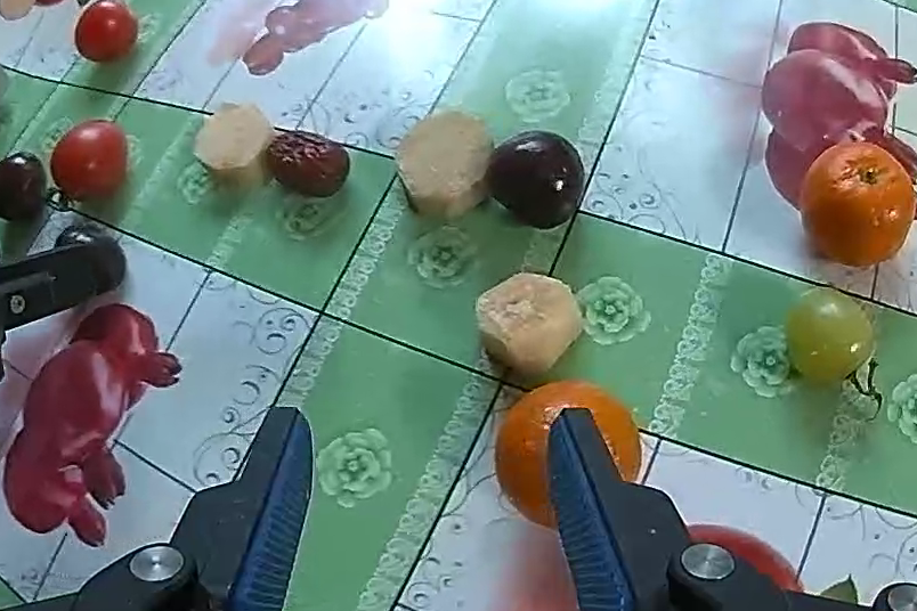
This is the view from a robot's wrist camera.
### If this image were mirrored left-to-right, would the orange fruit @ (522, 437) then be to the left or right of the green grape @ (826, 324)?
right

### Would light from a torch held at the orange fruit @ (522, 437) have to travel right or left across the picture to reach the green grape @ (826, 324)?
right

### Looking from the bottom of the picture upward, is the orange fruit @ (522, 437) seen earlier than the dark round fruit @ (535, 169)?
yes

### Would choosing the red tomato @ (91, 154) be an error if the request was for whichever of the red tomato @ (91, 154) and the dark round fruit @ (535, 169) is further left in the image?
no

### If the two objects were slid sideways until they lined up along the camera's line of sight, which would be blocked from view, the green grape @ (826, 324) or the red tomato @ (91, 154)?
the red tomato

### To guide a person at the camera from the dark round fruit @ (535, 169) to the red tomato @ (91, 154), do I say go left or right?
left

